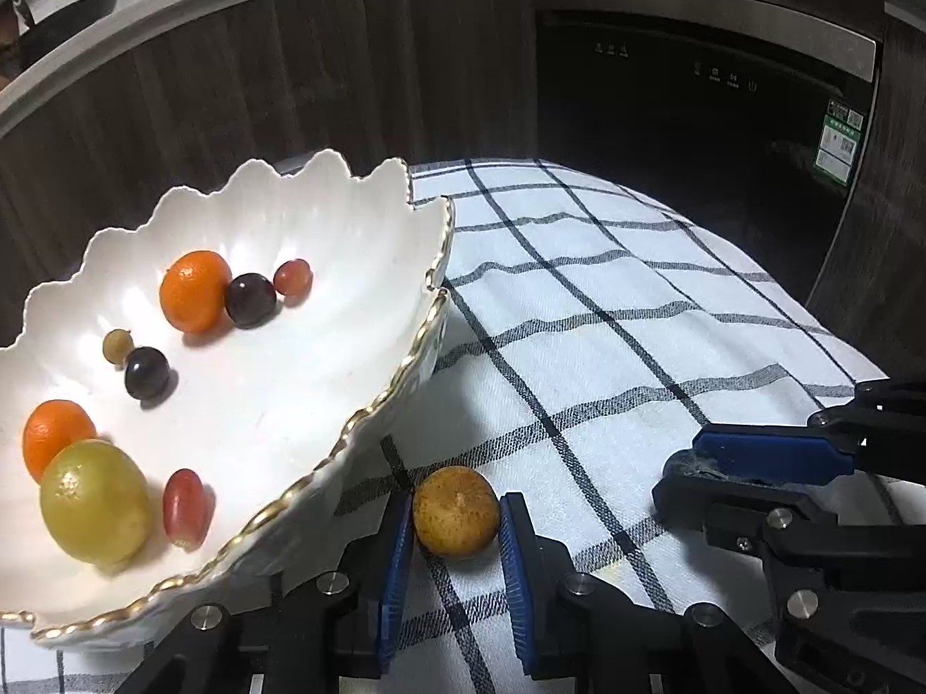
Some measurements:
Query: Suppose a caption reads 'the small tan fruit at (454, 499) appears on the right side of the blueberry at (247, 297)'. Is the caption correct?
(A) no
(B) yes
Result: (B)
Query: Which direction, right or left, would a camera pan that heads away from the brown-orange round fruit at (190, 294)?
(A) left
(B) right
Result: (B)
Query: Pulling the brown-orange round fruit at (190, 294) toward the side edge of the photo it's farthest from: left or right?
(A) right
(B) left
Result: (A)
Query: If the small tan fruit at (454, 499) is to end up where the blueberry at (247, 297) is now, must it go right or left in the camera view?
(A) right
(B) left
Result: (B)
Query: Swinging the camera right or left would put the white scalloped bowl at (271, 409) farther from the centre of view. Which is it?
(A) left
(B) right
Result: (B)
